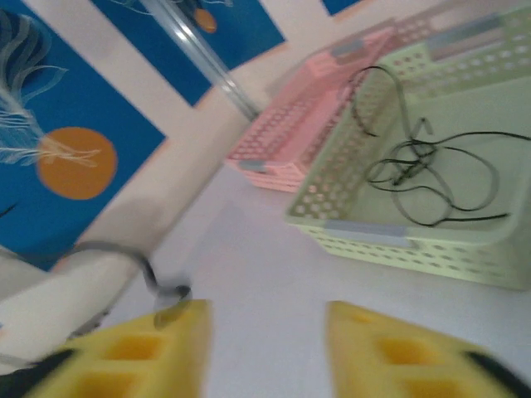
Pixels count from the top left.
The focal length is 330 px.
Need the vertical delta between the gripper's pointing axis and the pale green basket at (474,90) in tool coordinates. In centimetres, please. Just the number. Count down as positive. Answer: -1.2
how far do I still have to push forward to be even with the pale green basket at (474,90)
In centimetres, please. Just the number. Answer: 35.7
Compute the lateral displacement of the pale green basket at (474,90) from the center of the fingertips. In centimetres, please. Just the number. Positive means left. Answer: -26.0
